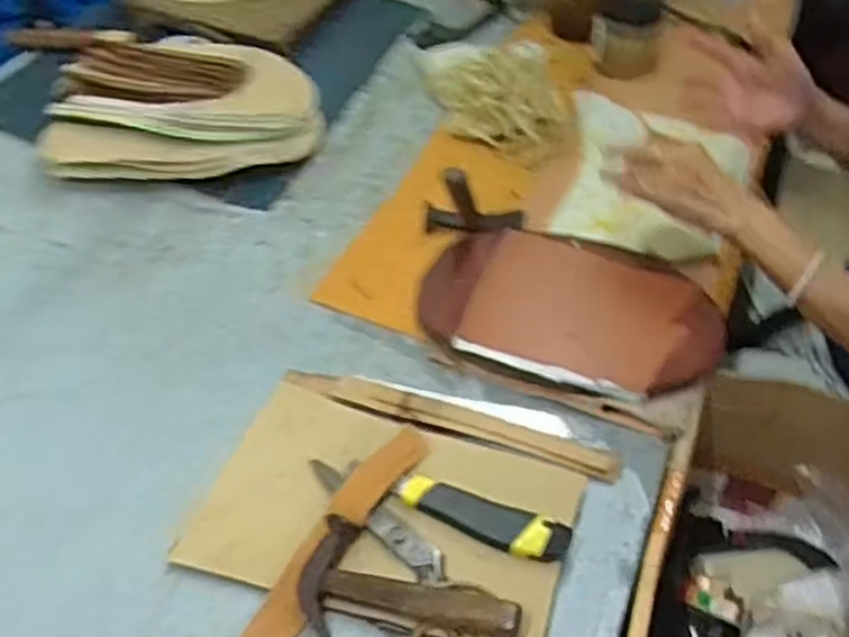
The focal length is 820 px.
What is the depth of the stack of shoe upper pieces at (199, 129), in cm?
95.7
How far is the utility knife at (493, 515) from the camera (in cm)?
67.2
